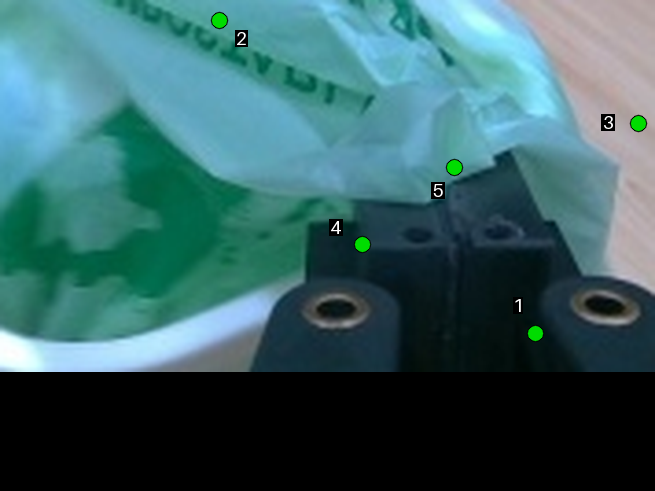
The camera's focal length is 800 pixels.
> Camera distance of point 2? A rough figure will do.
13 centimetres
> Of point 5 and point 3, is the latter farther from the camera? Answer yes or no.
Yes
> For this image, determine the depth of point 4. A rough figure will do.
8 centimetres
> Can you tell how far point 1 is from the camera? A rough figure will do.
7 centimetres
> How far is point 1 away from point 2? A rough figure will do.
8 centimetres
